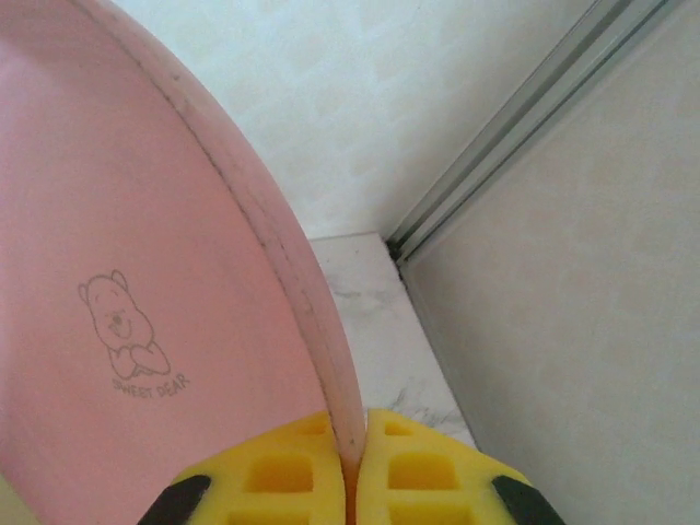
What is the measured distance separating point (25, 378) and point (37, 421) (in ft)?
0.058

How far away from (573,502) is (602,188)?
30.1cm

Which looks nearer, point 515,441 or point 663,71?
point 663,71

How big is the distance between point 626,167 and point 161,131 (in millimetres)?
359

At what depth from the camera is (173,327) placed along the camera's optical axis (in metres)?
0.119

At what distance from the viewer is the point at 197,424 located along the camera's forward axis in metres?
0.129

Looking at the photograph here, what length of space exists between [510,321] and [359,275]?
168mm

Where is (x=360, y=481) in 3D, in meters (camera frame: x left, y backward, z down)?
(-0.002, -0.063, 0.032)

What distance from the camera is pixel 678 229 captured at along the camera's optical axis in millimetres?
312

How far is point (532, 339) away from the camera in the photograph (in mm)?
431

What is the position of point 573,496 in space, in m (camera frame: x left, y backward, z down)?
(-0.218, -0.415, 0.224)

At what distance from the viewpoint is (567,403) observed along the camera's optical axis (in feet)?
1.339

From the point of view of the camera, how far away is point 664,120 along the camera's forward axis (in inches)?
12.18

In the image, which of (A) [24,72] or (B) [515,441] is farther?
(B) [515,441]

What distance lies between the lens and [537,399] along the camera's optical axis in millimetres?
436

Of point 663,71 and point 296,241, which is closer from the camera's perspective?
point 296,241

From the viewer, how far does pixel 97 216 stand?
115 millimetres

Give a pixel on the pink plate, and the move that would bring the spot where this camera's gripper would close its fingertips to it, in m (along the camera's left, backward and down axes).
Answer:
(131, 275), offset (0.061, -0.026, -0.034)
